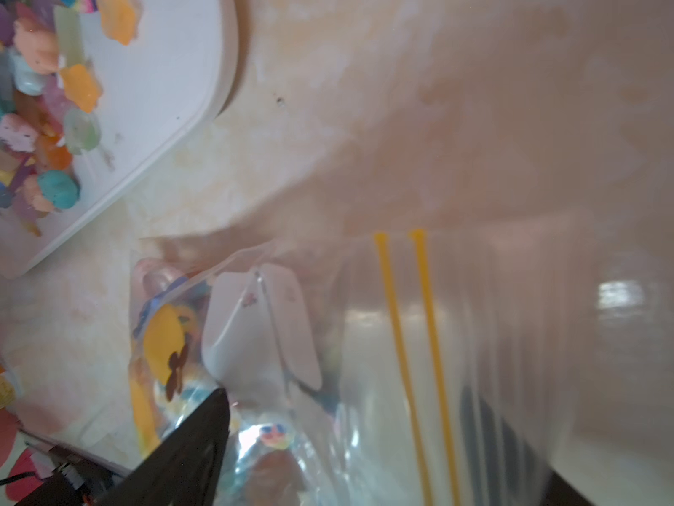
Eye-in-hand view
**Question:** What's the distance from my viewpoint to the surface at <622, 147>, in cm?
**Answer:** About 6.7 cm.

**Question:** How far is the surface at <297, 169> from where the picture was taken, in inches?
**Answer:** About 4.3 in.

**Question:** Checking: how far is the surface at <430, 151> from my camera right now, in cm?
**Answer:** About 8.7 cm.

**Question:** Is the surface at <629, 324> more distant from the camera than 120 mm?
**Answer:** No.

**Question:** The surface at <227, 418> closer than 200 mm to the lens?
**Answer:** Yes.

